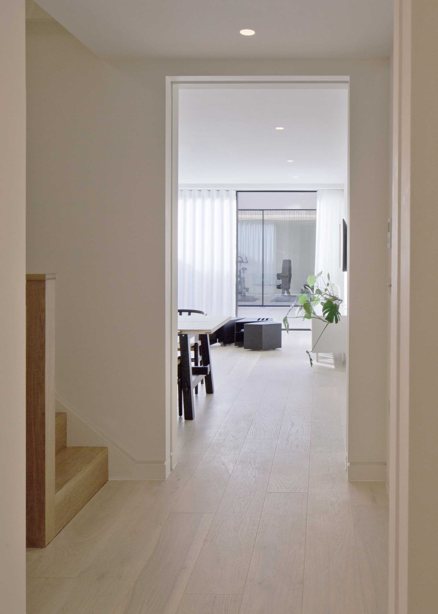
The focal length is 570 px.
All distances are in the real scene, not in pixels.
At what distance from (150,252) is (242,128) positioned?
265 cm

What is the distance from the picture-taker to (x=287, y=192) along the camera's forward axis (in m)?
10.3

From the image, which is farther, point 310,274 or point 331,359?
point 310,274

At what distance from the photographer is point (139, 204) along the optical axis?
10.6 ft

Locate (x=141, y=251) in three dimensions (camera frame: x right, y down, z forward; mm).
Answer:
(-444, -314, 3250)

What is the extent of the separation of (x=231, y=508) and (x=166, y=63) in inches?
96.0

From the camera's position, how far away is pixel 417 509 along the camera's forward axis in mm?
1028

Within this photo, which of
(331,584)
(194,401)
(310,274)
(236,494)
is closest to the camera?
(331,584)

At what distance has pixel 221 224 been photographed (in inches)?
391

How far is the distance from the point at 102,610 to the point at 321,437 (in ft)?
7.92

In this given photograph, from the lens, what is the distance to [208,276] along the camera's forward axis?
392 inches

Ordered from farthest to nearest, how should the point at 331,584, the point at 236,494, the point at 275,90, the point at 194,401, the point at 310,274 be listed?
the point at 310,274, the point at 194,401, the point at 275,90, the point at 236,494, the point at 331,584

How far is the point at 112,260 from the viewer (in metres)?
3.27

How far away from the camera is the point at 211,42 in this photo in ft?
9.62

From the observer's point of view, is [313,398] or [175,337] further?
[313,398]

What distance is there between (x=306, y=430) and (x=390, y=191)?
195cm

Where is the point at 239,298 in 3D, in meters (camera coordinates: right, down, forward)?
(0.38, -0.17, 10.46)

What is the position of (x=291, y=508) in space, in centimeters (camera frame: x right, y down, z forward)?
(37, 102, 288)

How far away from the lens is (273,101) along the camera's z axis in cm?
443

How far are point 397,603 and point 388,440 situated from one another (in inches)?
86.3

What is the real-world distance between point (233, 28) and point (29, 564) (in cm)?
258

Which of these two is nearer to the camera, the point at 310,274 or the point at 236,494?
the point at 236,494

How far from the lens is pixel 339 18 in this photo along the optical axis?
8.58 feet
